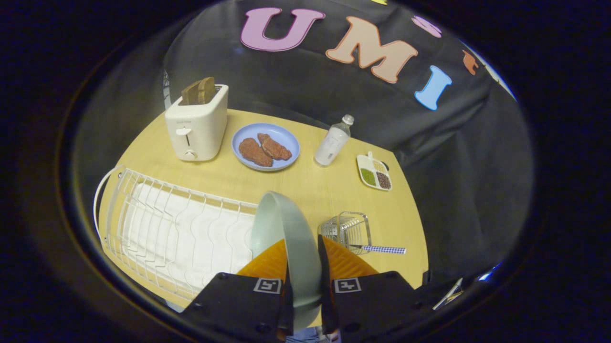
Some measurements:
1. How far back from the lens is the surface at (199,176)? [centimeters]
33.2 centimeters.
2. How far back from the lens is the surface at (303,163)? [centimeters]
48.4 centimeters.
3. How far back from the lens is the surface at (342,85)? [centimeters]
55.0 centimeters.
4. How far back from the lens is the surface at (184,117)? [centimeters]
22.7 centimeters.
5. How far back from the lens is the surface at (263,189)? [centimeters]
38.2 centimeters.
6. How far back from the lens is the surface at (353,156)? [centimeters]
59.8 centimeters.
